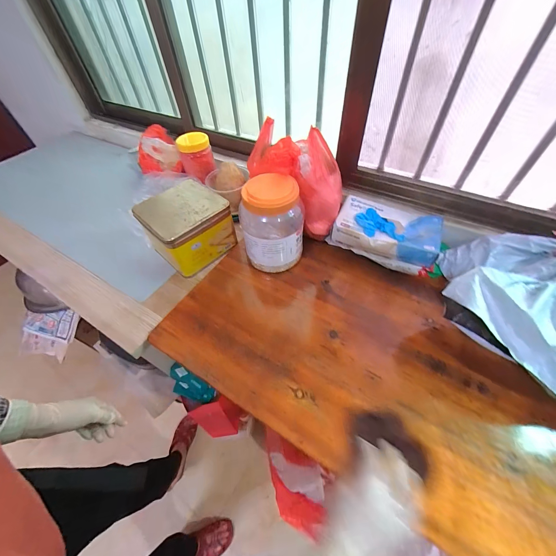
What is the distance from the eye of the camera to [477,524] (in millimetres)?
334

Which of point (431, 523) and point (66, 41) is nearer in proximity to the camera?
point (431, 523)

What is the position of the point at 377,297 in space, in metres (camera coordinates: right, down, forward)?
(0.221, 0.044, 0.560)

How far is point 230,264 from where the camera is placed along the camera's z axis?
0.64 metres

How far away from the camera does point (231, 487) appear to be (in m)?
0.95

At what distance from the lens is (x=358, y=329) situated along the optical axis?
1.689 ft

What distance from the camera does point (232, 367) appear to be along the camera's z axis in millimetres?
481

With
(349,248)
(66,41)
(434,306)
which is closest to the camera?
(434,306)

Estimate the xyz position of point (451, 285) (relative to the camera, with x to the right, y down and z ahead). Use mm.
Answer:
(274, 12, 398)

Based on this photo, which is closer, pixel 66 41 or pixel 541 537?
pixel 541 537

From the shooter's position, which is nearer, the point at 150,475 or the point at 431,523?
the point at 431,523

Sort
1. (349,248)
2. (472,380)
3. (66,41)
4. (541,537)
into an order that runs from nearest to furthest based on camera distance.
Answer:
(541,537) < (472,380) < (349,248) < (66,41)

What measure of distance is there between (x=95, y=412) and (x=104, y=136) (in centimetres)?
126.5

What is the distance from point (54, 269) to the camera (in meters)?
0.67

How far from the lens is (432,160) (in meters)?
1.08

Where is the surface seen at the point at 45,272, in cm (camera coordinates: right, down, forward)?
(-61.3, -1.5, 66.4)

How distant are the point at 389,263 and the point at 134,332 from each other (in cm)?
59.1

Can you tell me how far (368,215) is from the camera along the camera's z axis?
1.983ft

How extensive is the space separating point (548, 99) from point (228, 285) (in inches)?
47.97

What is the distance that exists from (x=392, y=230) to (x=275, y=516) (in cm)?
103.0

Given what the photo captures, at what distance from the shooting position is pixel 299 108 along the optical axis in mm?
1076

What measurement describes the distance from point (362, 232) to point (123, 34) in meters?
1.25

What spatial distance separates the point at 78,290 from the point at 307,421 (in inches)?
24.57
